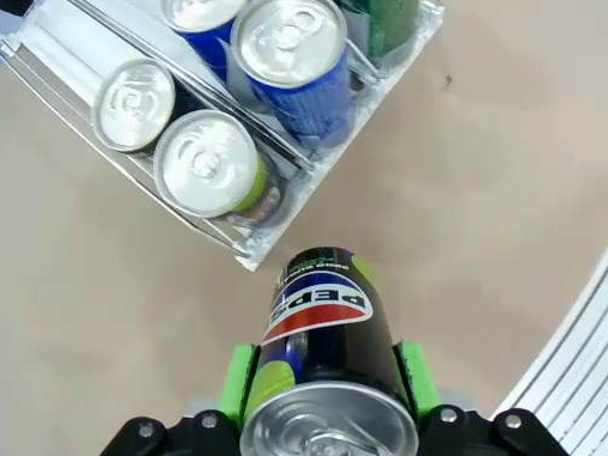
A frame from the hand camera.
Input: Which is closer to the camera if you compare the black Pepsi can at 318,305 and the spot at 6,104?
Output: the black Pepsi can at 318,305
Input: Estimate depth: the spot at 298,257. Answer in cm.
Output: 19.1 centimetres
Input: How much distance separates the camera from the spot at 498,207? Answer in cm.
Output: 30.5 centimetres
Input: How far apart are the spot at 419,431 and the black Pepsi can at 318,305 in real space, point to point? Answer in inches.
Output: 2.1 inches
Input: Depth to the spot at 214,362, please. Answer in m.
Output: 0.329 metres
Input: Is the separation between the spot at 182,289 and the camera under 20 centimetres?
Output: no
